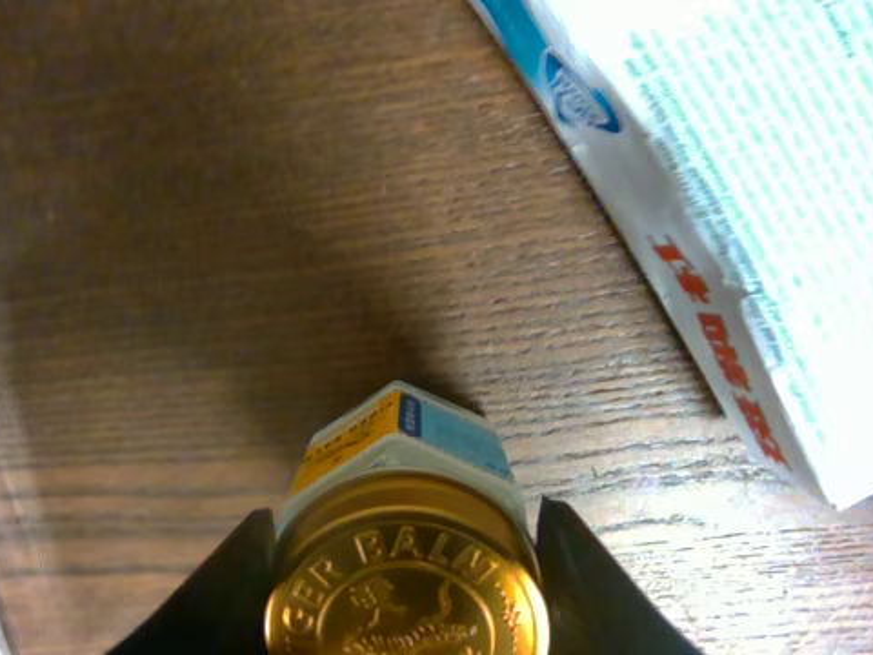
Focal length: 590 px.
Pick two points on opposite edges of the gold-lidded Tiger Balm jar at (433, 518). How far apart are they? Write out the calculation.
Actual span ≈ 3.3 cm
Opposite edges: (284, 518), (522, 518)
Span in the image = 522 - 284 = 238 px
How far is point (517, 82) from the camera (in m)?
0.113
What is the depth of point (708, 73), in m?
0.081
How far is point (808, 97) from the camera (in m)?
0.080
